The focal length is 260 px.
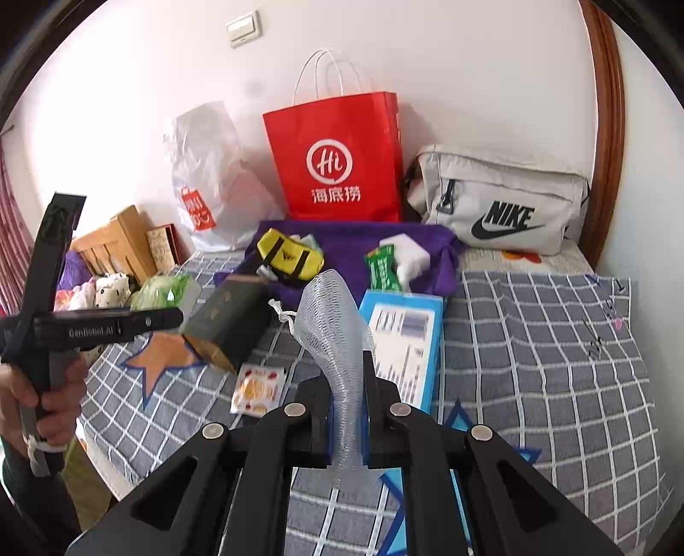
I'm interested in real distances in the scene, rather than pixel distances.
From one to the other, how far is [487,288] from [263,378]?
1.087 feet

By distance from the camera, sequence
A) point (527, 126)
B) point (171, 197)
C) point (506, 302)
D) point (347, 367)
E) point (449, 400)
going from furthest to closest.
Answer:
point (171, 197)
point (527, 126)
point (506, 302)
point (449, 400)
point (347, 367)

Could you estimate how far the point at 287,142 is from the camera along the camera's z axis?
0.423 meters

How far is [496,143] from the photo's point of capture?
1.380ft

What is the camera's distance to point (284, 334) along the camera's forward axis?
0.345m

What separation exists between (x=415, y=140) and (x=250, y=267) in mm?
409

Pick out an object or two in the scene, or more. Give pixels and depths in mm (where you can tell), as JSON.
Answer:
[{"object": "orange-print sachet", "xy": [256, 389], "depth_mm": 276}, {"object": "clear mesh pouch", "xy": [336, 329]}, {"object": "grey Nike bag", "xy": [500, 205], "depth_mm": 374}, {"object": "dark box", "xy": [226, 316], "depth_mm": 296}]

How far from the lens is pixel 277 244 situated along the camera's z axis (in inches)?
16.05

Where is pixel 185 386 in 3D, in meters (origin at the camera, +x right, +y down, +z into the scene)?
(-0.217, 0.128, 0.290)

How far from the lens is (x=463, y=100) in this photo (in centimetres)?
38.4

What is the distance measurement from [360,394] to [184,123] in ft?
1.680

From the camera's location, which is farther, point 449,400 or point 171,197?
point 171,197

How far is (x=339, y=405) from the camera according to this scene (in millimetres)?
92

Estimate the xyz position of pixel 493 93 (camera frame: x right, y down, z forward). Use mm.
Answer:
(291, -393, 353)

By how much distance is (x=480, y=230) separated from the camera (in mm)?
409

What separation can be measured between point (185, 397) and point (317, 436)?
30.8cm

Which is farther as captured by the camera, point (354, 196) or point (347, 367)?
point (354, 196)

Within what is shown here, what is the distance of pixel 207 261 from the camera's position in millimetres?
533
